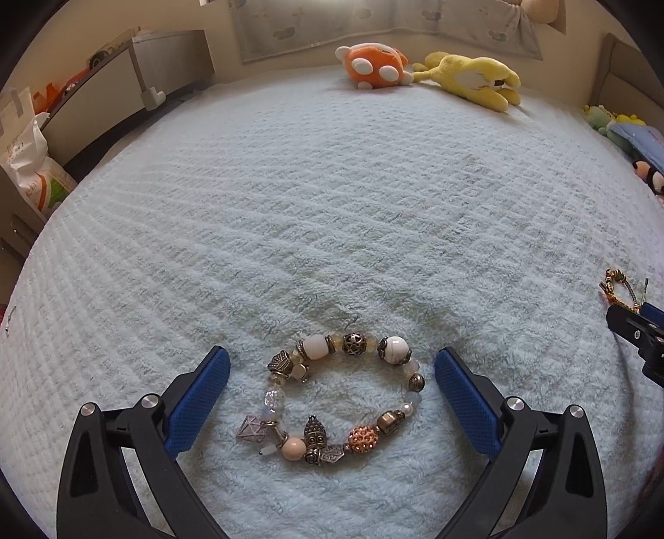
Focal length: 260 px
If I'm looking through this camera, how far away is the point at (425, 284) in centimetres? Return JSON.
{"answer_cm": 12.1}
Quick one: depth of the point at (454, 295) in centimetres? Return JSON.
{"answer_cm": 11.6}
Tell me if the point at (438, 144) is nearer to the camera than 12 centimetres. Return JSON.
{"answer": false}
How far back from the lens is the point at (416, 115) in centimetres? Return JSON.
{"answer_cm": 26.1}
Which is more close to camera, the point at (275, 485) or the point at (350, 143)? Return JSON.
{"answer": "point at (275, 485)"}
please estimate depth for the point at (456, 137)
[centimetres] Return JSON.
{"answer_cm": 22.1}
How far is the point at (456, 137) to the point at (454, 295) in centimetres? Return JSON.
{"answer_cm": 20.6}
